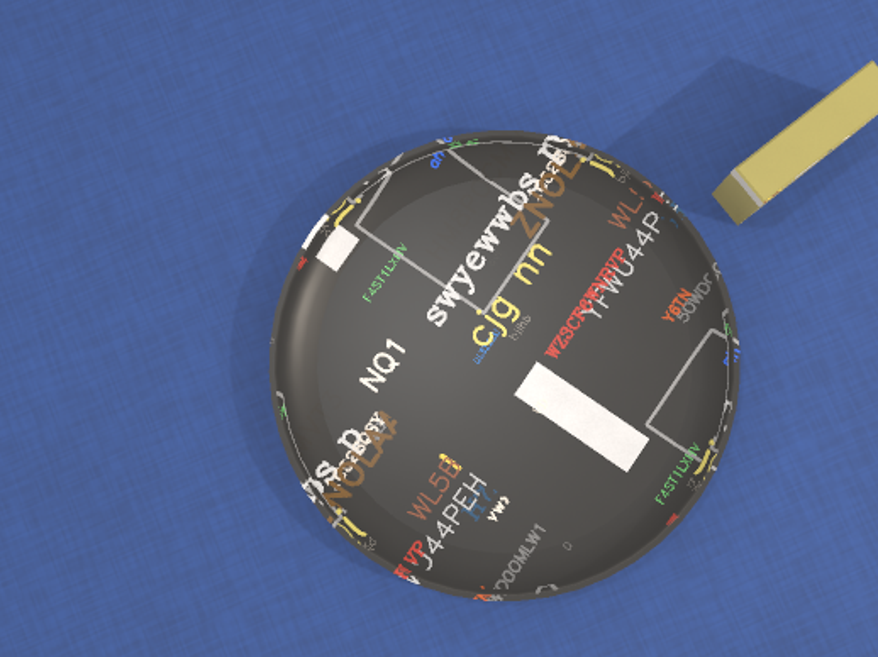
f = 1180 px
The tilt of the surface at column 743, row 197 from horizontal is 90 degrees.
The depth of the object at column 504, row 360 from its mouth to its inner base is 0.5 inches.
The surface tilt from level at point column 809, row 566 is 0 degrees.
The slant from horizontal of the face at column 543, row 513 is 0 degrees.
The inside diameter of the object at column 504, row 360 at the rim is 6.5 inches.
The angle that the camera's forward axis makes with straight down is 6 degrees.
